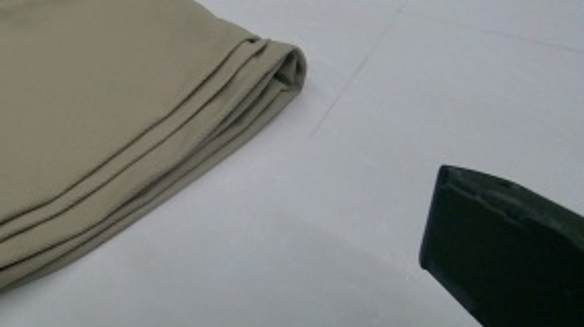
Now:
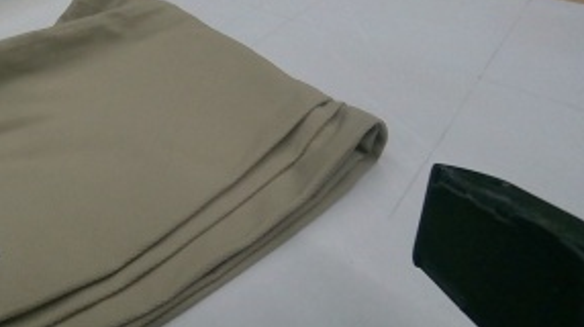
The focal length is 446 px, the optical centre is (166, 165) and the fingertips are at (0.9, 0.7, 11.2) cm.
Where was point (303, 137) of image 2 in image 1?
[229, 70]
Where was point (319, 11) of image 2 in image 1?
out of view
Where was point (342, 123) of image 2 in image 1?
[264, 54]
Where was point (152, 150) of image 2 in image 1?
[91, 90]
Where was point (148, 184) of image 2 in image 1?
[87, 121]
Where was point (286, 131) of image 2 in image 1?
[216, 66]
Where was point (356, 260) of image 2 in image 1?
[279, 177]
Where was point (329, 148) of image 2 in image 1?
[251, 78]
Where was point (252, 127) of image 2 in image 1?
[183, 64]
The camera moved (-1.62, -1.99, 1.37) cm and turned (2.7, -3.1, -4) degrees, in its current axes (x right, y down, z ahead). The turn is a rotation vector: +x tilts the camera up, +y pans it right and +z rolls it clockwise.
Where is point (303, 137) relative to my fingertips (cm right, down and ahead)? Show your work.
Match in image 1: (229, 70)
Lens distortion: small
Without the rotation = (229, 70) rotated by (-2.7, 3.1, 4) degrees = (259, 96)
Parallax in x = 259 - 303 = -44 px
Pixels from centre = 259 - 166 = 93 px
Depth = (focal length * move right - pixels from centre * move ahead) / parallax = (446 * (-1.62) - 93 * 1.37) / (-44) = (-722.52 - 127.41) / (-44) = -849.93 / (-44) = 19.3 cm
Right of the camera = (x - centre x) * depth / focal length = (303 - 166) * 19.3 / 446 = 5.9 cm
Down from the camera = (y - centre y) * depth / focal length = (137 - 165) * 19.3 / 446 = -1.2 cm
From the fingertips = (right, down, depth) - fingertips = (5.9, -1.2, 19.3) - (0.9, 0.7, 11.2) = (5.0, -1.9, 8.1) cm
Would closing now pinch that exact spot? no
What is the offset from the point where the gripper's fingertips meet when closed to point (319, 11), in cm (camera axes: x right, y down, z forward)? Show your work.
Match in image 1: out of view, so can't triangulate
Depth by eye: about 32.1 cm
Right of the camera = (x - centre x) * depth / focal length = (319 - 166) * 32.1 / 446 = 11.0 cm
Down from the camera = (y - centre y) * depth / focal length = (11 - 165) * 32.1 / 446 = -11.1 cm
From the fingertips = (right, down, depth) - fingertips = (11.0, -11.1, 32.1) - (0.9, 0.7, 11.2) = (10.1, -11.8, 20.9) cm
Would closing now pinch that exact spot? no
